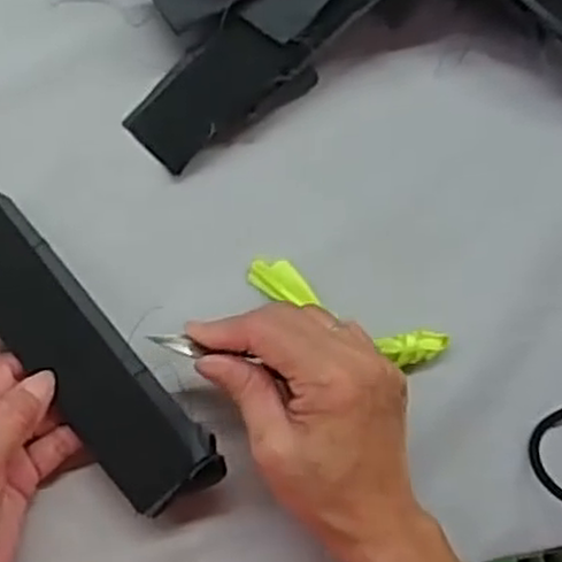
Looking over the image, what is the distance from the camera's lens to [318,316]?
1.300 ft

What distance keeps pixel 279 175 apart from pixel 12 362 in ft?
0.59

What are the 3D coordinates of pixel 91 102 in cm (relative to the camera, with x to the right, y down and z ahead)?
(-10.2, -9.5, 44.2)

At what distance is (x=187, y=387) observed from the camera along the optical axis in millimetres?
424

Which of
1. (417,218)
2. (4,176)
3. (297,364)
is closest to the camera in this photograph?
(297,364)

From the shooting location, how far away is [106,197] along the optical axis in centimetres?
43.3

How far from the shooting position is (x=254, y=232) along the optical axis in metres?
0.46

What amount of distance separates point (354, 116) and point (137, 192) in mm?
134

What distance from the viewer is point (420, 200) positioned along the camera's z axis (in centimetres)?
49.0

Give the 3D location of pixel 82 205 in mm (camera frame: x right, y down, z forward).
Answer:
(-104, -40, 428)

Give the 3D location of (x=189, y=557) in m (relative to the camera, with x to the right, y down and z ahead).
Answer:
(-0.046, 0.140, 0.407)

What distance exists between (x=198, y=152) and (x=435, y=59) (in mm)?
150

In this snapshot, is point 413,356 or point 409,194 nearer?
point 413,356

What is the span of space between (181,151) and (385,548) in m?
0.23

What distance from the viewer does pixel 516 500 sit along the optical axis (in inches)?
17.79

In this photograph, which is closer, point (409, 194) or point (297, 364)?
point (297, 364)

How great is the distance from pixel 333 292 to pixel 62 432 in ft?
0.56

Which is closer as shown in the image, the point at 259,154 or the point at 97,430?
the point at 97,430

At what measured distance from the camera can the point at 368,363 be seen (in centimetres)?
36.6

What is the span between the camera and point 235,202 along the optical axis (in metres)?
0.45

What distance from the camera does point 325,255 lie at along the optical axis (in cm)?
47.2

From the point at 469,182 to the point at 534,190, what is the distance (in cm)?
3.9

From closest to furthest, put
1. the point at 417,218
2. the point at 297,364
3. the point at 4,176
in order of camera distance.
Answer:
the point at 297,364
the point at 4,176
the point at 417,218
